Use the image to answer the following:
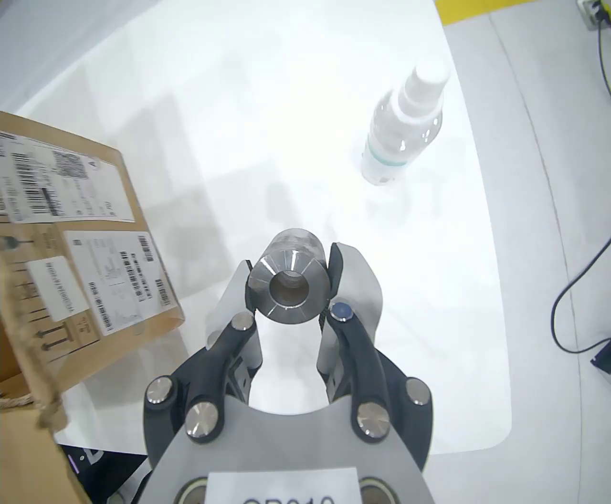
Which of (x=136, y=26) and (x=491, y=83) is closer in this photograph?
(x=136, y=26)

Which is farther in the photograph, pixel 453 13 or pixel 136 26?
pixel 453 13

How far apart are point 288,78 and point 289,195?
12.2cm

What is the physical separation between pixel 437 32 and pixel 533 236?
0.775 meters

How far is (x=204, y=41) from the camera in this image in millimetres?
247

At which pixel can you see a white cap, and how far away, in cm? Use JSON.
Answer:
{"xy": [426, 84], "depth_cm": 9.8}

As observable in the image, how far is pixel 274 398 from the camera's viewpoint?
0.282 meters

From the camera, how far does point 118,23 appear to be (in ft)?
0.853

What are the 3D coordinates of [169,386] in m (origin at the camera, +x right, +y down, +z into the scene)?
(-0.040, 0.042, 0.069)

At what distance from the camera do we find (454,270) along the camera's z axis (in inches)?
8.91

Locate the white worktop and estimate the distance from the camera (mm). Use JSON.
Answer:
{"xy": [267, 120], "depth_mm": 246}

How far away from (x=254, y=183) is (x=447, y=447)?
0.364m

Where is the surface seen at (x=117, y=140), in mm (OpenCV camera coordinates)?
(-232, -138, 283)

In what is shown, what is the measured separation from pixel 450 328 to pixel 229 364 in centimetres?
24.1

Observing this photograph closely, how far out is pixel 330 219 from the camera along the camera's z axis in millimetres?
246

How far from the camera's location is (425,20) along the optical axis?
0.204 metres

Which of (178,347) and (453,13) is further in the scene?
(453,13)

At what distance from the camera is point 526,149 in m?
0.662

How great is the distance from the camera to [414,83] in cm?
10.2

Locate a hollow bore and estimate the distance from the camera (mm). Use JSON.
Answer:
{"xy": [289, 286], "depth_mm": 105}
